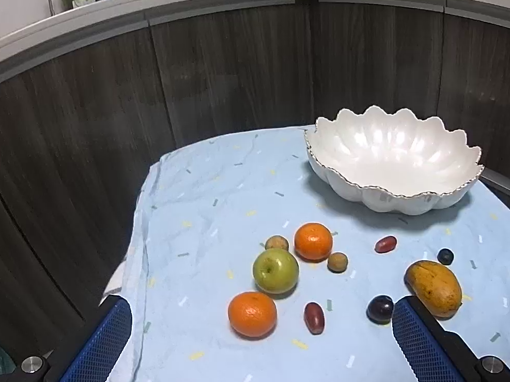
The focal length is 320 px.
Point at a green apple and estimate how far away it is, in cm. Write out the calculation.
Location: (275, 271)
Edge pixels: (267, 249), (284, 294)
Apparent size = √((284 - 267)² + (294 - 249)²) = 48 px
Actual size ≈ 5.0 cm
Depth = focal length × actual size / apparent size = 320 × 5.0 / 48 = 33.3 cm
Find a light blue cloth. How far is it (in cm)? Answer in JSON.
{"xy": [266, 373], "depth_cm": 26.0}
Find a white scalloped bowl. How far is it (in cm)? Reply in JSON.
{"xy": [395, 161], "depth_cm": 52.1}
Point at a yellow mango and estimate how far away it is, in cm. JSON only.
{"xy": [434, 288], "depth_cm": 27.5}
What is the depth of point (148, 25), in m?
0.519
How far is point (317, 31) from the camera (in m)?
0.754
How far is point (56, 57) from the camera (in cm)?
43.5
